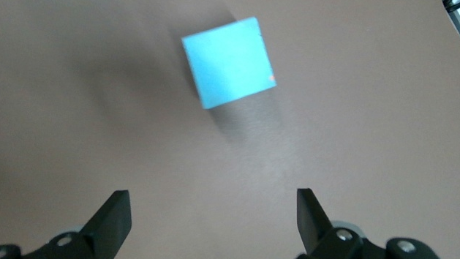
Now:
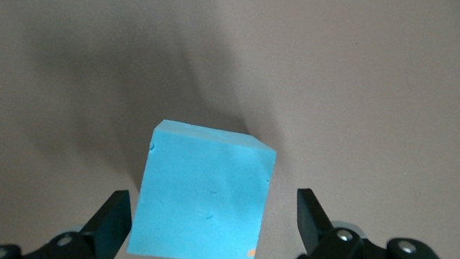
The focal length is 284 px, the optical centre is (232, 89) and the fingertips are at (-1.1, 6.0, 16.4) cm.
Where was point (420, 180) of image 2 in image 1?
[380, 33]
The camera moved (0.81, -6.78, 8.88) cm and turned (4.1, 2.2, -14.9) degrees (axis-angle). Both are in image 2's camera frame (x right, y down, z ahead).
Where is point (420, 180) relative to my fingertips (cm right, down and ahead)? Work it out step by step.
In image 1: (380, 33)
Lens distortion: small
Corrected for the turn = (380, 33) rotated by (-4.1, -2.2, 14.9) degrees = (372, 92)
Disparity in y = 92 - 180 = -88 px
Pixels from centre = 92 - 89 = 3 px
Depth = (focal length × move down - pixels from centre × move ahead) / disparity = (284 × (-6.78) - 3 × 8.88) / (-88) = (-1925.52 - 26.64) / (-88) = -1952.16 / (-88) = 22.2 cm
Right of the camera ≈ 14.9 cm
Down from the camera ≈ 7.2 cm
Offset = (right, down, depth) - fingertips = (14.9, 7.2, 22.2) - (-1.1, 6.0, 16.4) = (16.0, 1.2, 5.8) cm
Would the fingertips close on that exact spot? no
